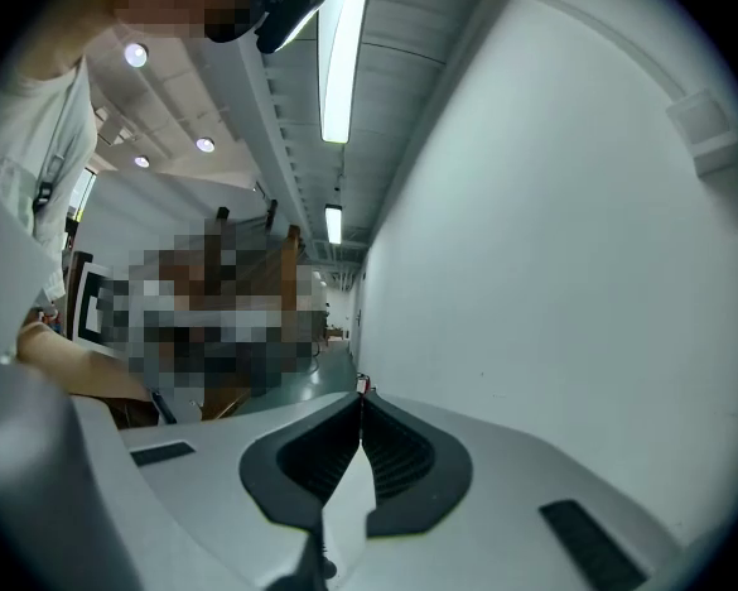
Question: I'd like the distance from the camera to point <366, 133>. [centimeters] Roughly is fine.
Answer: 127 cm

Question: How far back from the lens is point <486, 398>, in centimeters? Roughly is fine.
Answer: 40 cm

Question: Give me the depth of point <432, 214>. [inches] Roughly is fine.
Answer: 34 in

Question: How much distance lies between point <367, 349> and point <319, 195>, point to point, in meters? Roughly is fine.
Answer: 1.98 m

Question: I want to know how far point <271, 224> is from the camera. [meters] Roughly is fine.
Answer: 3.89 m

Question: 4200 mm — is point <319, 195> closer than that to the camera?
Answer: yes

